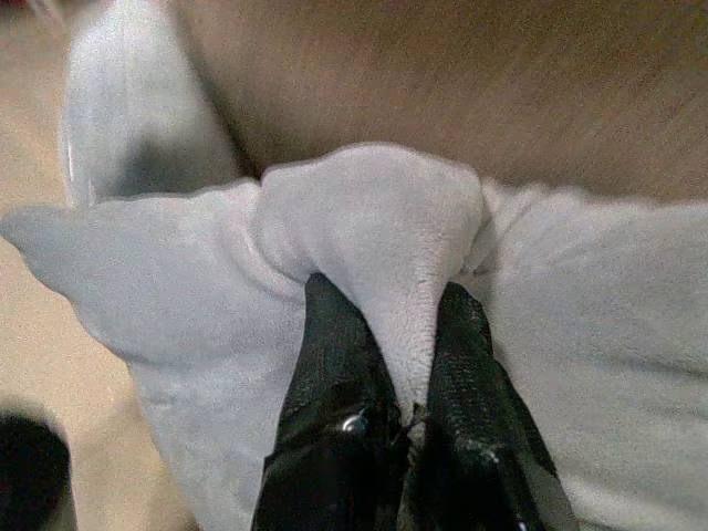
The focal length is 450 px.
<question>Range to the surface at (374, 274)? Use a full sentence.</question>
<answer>The estimated depth of the surface at (374, 274) from the camera is 3 inches.</answer>
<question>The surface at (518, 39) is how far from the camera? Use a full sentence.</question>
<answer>Along the camera's viewing axis, the surface at (518, 39) is 6 inches out.</answer>
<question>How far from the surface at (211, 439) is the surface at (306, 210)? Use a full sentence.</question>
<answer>The segment joining the surface at (306, 210) and the surface at (211, 439) has a length of 3 inches.</answer>
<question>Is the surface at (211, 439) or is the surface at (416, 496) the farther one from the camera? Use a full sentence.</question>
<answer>Comparing how far the surface at (211, 439) and the surface at (416, 496) are from the camera, the farther is the surface at (211, 439).</answer>
